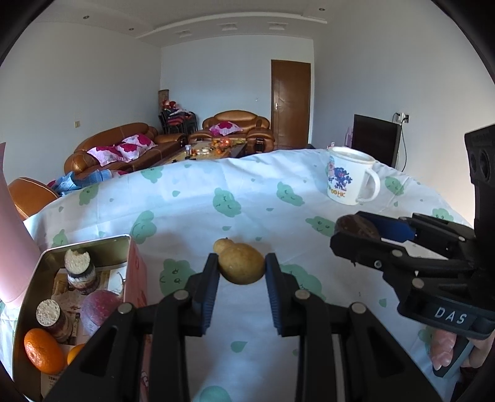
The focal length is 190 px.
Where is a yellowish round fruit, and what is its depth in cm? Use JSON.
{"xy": [241, 263], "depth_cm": 10.5}
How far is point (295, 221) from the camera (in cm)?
28.2
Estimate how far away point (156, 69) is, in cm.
310.7
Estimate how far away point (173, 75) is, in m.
3.36
